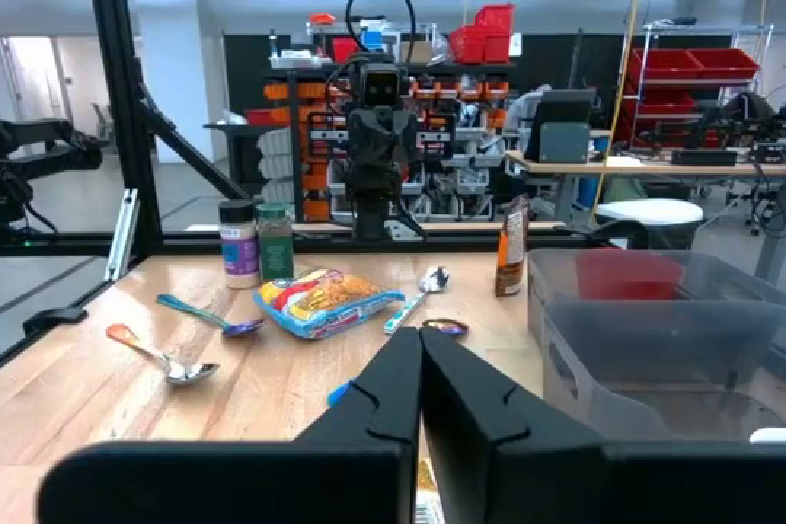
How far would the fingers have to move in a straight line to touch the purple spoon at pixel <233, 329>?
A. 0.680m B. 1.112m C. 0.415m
C. 0.415m
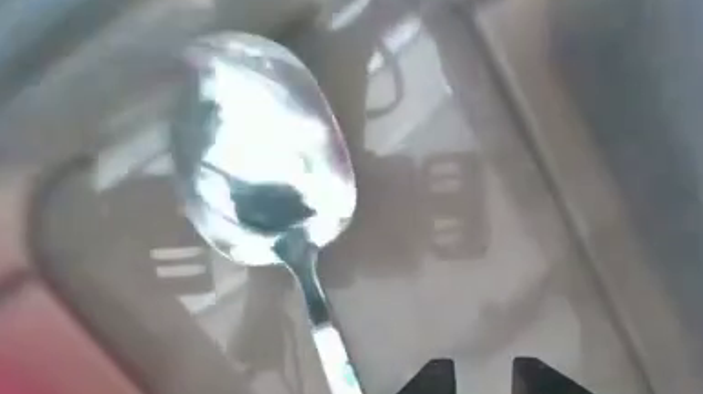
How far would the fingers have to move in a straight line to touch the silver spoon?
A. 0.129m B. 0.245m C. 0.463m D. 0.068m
D. 0.068m
